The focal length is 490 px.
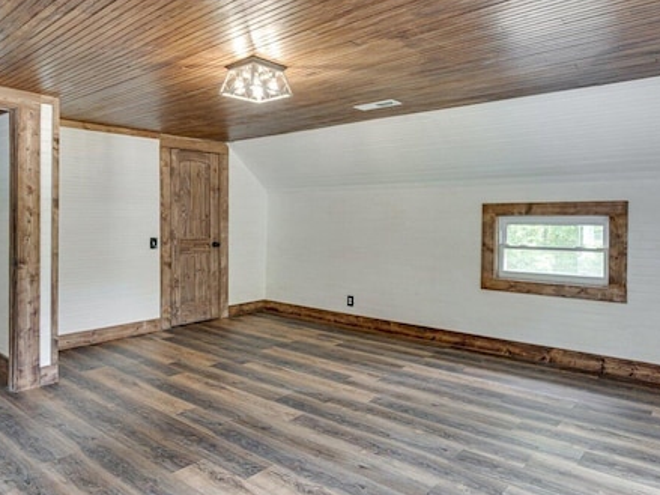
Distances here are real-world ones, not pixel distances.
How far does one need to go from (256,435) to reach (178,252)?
3.41 m

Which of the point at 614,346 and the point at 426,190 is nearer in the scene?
the point at 614,346

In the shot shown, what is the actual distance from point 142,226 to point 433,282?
133 inches

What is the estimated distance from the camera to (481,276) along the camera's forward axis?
16.6ft

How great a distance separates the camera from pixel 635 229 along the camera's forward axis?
4.15 meters

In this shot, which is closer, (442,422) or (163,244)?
(442,422)

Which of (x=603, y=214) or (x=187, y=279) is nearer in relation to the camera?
(x=603, y=214)

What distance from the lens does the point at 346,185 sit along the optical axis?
604 centimetres

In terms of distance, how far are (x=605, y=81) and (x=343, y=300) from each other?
385cm

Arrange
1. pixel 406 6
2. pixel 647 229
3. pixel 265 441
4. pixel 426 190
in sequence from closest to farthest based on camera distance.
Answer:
pixel 406 6
pixel 265 441
pixel 647 229
pixel 426 190

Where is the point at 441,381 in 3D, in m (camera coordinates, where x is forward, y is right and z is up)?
(4.11, 0.94, -1.12)

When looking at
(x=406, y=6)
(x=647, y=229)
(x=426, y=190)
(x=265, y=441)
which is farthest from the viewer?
(x=426, y=190)

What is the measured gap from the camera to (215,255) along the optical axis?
21.1ft

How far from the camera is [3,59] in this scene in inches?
125

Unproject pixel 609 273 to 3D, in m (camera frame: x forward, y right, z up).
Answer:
(4.31, 2.50, -0.23)

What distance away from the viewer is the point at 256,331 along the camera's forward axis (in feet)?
19.1

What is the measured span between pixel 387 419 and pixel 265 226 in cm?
420

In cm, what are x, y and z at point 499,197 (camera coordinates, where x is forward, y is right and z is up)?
(491, 174, 51)

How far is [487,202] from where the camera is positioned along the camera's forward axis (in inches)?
197

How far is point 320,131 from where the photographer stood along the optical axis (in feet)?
17.1

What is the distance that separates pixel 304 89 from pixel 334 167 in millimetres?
2079

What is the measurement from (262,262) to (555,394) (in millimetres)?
4356

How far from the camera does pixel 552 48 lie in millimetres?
2781
